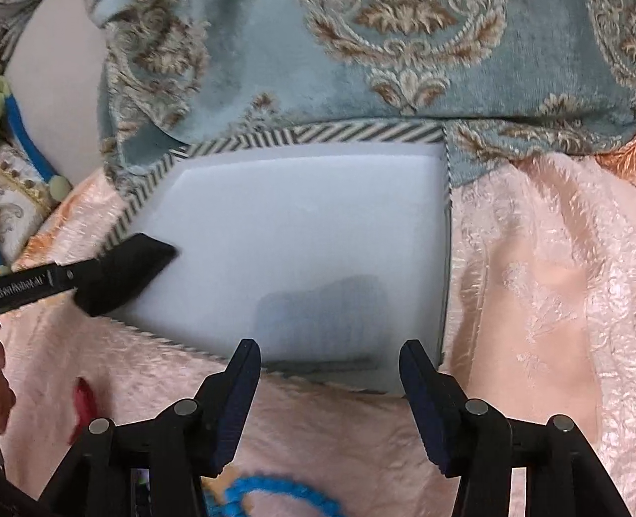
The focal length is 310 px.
**Question:** Say the depth of the pink bedspread seen at (548, 313). In inches, please. Round it. Digits only.
**Answer:** 6

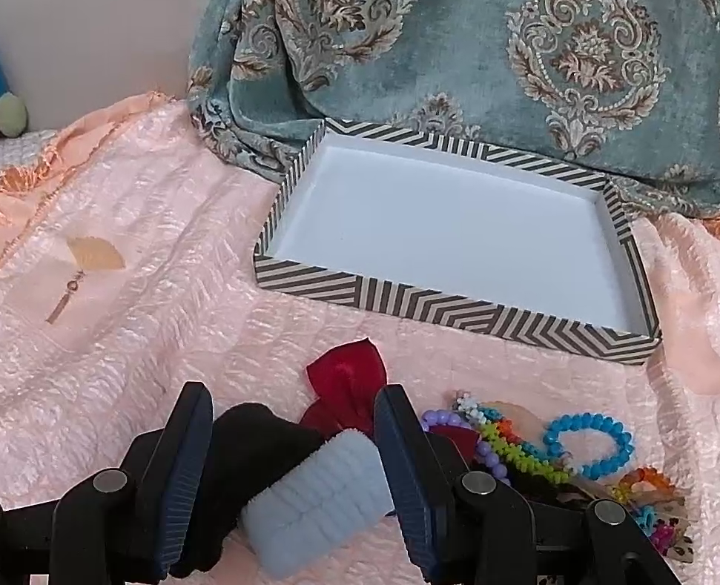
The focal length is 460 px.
**Question:** Say the depth of point (626, 125). In inches, please. Round it. Digits only.
**Answer:** 18

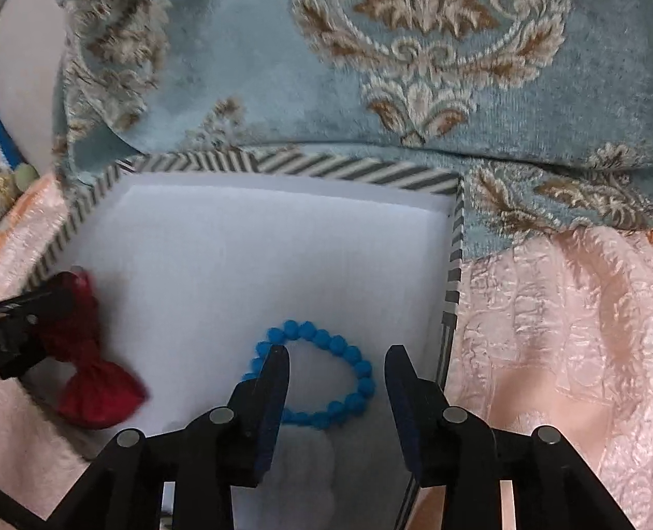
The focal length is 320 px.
**Question:** Say the depth of point (394, 481). In inches, please. Round it. Digits only.
**Answer:** 5

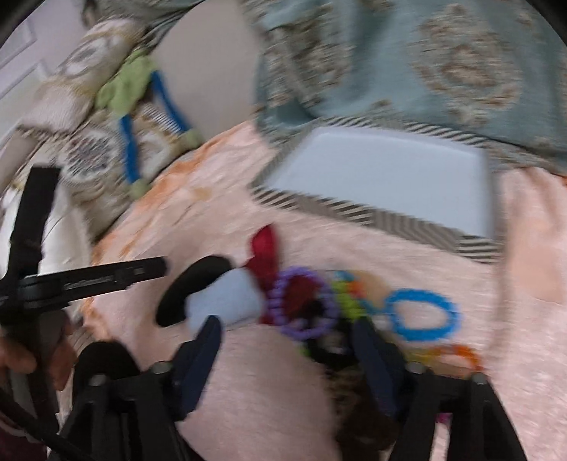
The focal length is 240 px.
**Question:** Say the depth of point (252, 205). In inches, please. Round it. Digits only.
**Answer:** 14

